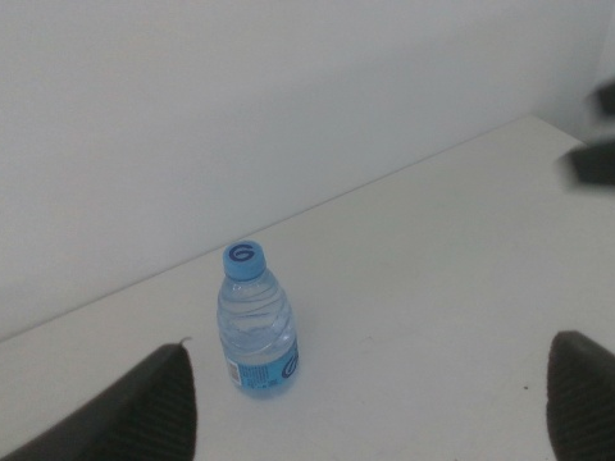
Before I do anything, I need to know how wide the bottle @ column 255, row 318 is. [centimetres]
6.3
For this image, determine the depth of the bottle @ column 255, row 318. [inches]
18.3
